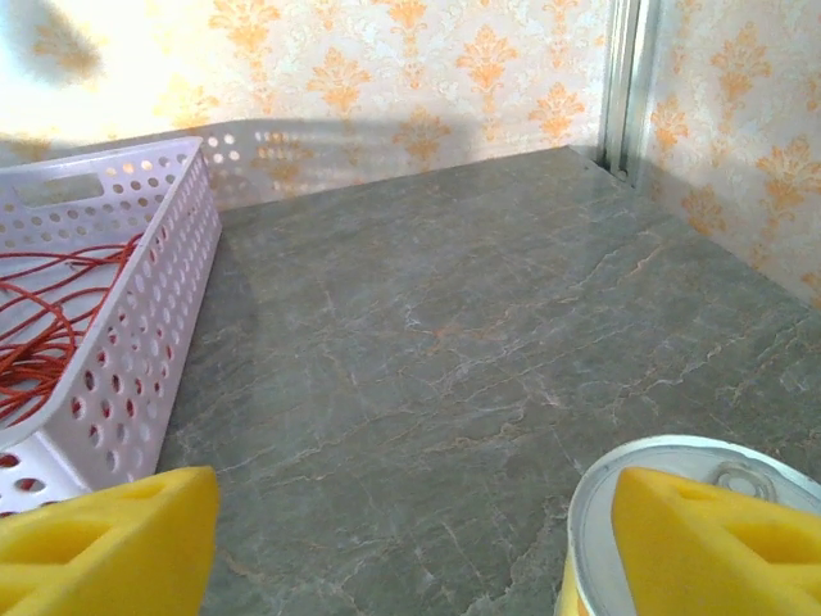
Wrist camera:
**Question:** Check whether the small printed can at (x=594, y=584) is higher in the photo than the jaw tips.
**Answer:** no

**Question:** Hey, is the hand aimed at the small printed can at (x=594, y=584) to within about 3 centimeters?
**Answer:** no

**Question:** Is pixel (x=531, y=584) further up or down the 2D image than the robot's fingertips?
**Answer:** down

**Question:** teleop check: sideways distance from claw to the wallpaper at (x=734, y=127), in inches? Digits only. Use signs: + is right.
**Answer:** 9.9

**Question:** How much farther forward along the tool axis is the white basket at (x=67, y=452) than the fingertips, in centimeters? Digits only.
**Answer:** 5.9

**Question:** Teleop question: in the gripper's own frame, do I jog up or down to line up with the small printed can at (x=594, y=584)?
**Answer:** down

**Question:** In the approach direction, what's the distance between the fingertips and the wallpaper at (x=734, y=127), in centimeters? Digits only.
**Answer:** 34.6

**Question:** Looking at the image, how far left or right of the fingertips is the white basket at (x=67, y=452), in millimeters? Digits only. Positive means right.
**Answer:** -117

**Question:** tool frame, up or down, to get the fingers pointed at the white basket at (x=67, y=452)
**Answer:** down

